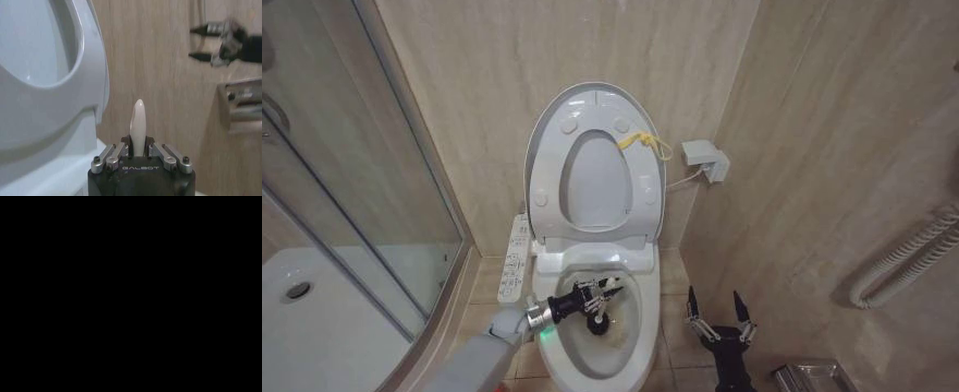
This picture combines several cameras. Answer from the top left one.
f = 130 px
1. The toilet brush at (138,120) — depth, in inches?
7.6 in.
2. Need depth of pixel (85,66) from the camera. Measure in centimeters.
Roughly 29.5 cm from the viewpoint.
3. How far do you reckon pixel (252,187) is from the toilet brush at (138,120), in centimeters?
approx 57.4 cm
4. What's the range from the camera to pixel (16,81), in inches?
Maybe 6.4 in.
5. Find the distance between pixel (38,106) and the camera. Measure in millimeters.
196 mm from the camera.
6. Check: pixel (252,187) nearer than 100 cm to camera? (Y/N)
Y.
